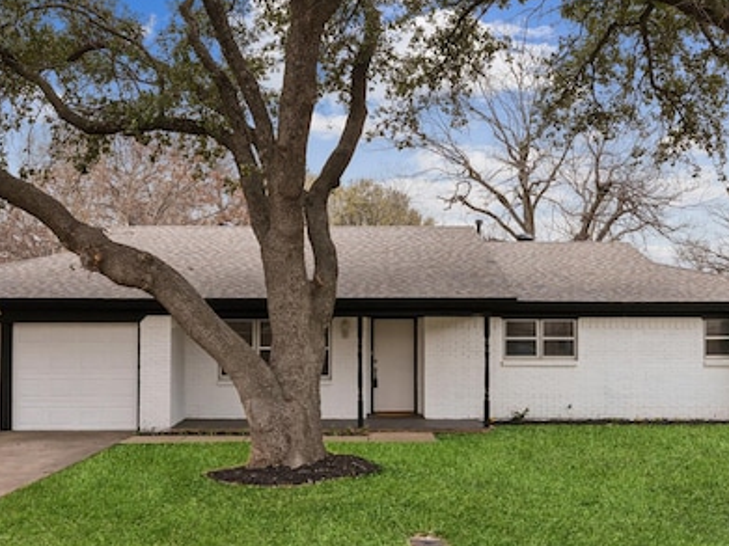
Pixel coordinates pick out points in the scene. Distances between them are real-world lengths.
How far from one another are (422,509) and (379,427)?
694 centimetres

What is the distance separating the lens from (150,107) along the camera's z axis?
37.4 feet

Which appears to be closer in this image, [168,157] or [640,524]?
[640,524]

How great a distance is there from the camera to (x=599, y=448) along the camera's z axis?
42.0 ft

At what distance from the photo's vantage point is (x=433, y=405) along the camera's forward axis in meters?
16.0

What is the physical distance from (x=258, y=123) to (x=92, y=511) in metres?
5.12

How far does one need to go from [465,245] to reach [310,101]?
909 centimetres

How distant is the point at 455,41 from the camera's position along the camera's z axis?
1289 centimetres

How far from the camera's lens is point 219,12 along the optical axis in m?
10.8

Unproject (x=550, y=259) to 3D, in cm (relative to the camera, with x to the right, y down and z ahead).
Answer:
(414, -29, 1916)

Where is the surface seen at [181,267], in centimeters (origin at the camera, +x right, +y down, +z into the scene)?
(-368, -11, 1721)

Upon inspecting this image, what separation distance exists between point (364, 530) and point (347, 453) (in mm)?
4246

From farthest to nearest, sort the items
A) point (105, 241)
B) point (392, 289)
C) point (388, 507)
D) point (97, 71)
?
point (392, 289), point (97, 71), point (105, 241), point (388, 507)

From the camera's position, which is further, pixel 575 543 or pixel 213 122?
pixel 213 122

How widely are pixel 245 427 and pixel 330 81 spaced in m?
6.41

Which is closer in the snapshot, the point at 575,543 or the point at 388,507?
the point at 575,543

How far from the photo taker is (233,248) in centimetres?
1856

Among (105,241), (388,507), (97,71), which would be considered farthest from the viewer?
(97,71)

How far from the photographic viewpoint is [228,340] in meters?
10.2

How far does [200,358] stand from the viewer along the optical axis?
16423 millimetres

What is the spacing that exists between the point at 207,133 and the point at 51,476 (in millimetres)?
4874

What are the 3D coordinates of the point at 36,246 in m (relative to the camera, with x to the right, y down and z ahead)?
(-13.20, -1.05, 34.31)

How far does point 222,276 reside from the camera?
16677 mm
